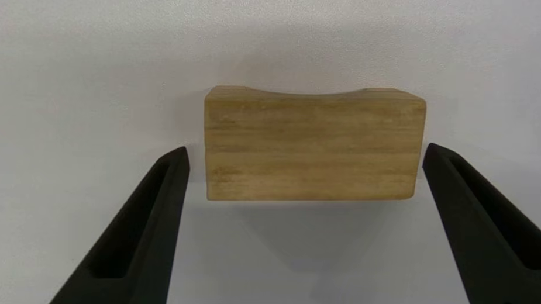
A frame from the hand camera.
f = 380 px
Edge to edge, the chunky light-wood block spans 0.03 m.
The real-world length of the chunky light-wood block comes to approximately 0.06 m.
